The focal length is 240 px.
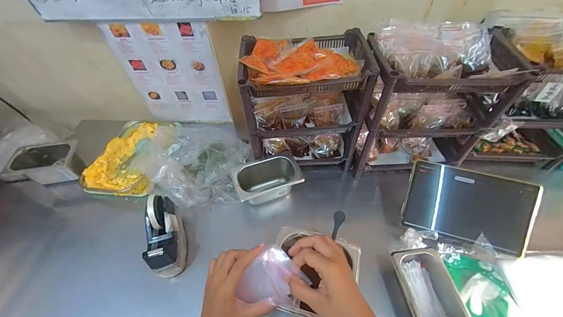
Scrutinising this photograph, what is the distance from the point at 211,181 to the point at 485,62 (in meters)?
0.704

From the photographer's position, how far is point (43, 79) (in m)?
0.904

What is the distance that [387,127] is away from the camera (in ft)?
1.986

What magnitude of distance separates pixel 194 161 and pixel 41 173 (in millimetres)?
466

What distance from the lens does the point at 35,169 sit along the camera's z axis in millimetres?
731

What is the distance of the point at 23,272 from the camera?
600 millimetres

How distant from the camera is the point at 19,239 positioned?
26.02 inches

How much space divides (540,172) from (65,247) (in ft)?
4.590

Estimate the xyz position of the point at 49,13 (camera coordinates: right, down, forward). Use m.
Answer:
(-0.597, -0.374, 0.620)

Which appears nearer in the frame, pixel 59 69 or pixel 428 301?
pixel 428 301

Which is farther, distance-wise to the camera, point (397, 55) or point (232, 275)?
point (397, 55)

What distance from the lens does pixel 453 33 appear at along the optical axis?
1.797 feet

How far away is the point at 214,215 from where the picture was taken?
0.697 metres

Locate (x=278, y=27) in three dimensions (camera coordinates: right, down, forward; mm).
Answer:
(-8, -379, 698)

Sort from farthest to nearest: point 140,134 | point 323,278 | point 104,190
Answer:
point 140,134
point 104,190
point 323,278

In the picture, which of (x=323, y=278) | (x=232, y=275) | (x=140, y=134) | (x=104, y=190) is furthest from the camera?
(x=140, y=134)

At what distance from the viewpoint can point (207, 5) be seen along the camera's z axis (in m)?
0.581

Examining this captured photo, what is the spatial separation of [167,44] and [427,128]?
0.731 metres

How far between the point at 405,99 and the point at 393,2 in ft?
0.810

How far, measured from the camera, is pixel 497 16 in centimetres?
64.1

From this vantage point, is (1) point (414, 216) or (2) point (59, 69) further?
(2) point (59, 69)

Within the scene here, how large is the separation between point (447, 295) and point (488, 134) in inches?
17.42

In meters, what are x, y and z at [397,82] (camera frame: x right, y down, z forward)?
(0.232, -0.151, 0.481)
